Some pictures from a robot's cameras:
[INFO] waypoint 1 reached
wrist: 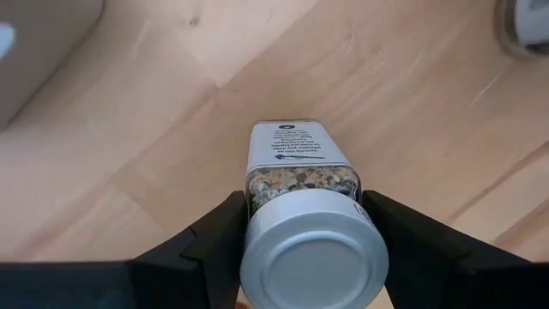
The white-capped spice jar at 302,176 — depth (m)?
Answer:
0.095 m.
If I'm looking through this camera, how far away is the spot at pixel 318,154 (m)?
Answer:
0.109 m.
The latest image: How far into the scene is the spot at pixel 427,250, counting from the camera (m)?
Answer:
0.064 m.
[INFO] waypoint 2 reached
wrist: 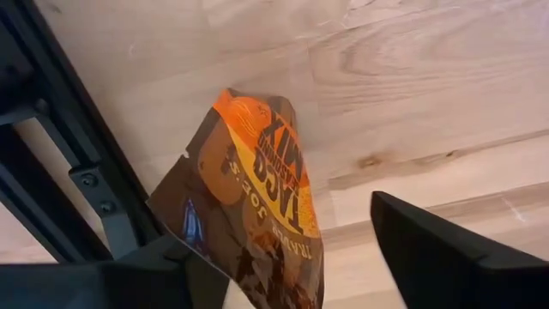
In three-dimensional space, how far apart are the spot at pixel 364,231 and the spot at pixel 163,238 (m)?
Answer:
0.189 m.
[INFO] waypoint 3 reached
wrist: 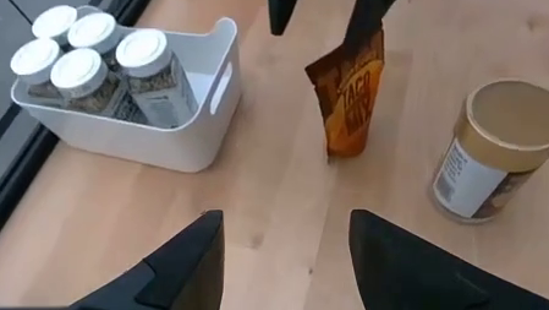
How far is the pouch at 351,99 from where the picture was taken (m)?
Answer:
0.318 m.
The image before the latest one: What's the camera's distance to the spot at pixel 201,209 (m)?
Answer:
0.068 m.
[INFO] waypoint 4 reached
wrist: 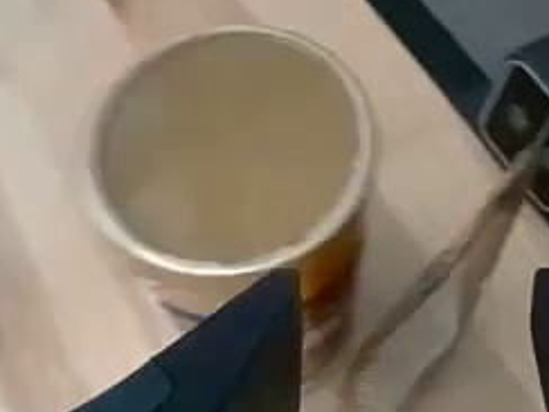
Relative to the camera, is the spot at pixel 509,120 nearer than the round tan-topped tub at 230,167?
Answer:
No.
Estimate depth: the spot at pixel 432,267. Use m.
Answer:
0.236 m.
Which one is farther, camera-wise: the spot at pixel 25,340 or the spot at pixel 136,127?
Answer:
The spot at pixel 25,340.
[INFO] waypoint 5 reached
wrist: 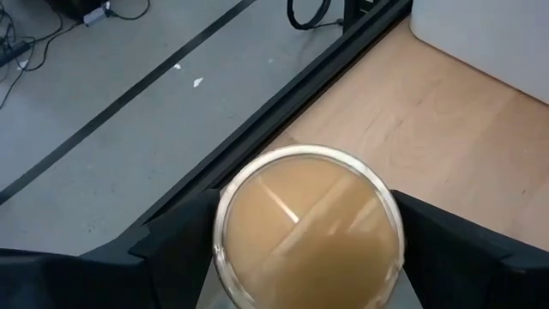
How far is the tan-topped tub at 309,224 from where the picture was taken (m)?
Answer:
0.087 m.
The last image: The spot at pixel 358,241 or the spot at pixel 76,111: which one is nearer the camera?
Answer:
The spot at pixel 358,241.
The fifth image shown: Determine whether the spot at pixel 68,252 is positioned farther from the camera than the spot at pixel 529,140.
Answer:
Yes.
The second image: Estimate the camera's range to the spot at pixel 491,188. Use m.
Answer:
0.209 m.
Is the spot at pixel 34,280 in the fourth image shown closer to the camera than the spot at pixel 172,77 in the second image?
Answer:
No.
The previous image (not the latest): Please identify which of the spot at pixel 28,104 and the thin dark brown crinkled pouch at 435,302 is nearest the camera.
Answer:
The thin dark brown crinkled pouch at 435,302.
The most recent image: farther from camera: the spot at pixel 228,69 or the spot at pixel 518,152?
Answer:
The spot at pixel 228,69.
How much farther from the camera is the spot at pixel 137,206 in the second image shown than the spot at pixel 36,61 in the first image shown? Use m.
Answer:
0.052 m.
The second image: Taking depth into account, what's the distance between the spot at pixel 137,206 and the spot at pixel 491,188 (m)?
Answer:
0.259 m.
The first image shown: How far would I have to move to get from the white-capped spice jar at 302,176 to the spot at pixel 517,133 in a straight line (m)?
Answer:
0.209 m.
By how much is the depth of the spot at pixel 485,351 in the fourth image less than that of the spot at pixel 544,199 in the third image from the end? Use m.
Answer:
0.104 m.
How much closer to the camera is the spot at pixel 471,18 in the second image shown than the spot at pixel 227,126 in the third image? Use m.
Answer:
0.259 m.
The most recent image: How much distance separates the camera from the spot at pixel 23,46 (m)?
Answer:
1.702 m.
